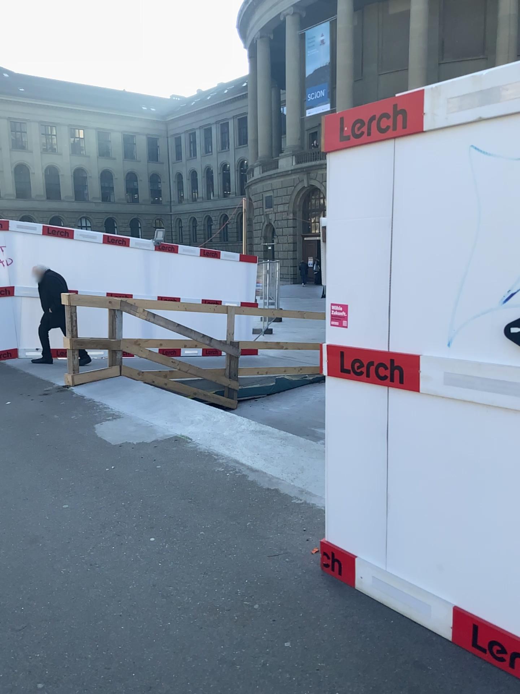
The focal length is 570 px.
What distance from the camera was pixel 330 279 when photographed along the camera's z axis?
2.57 m

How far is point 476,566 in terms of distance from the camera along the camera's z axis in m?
2.15

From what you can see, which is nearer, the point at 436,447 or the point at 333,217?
the point at 436,447

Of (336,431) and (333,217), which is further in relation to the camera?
(336,431)

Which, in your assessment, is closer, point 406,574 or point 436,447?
point 436,447

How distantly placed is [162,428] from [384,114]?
340 centimetres

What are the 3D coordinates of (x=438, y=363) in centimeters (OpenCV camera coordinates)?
(68, 9, 216)

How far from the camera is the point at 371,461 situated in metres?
2.51

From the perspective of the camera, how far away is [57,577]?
9.11 feet

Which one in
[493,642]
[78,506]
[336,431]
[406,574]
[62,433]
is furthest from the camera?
[62,433]

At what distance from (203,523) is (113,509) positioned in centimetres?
59

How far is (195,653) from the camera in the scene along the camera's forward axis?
2.23 meters

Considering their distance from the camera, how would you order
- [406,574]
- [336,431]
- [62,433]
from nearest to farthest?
[406,574], [336,431], [62,433]

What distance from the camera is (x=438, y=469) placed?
2.23m

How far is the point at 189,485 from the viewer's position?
12.5ft

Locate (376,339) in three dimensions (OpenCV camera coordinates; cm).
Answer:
(50, 0, 242)

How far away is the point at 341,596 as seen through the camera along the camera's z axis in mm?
2561

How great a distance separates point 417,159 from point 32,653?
2436 millimetres

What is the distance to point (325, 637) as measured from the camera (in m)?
2.31

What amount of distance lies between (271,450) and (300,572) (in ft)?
5.44

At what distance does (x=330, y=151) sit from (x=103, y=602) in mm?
2226

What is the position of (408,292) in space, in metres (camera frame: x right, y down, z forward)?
(0.60, -0.18, 2.27)

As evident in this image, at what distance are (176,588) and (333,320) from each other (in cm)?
143
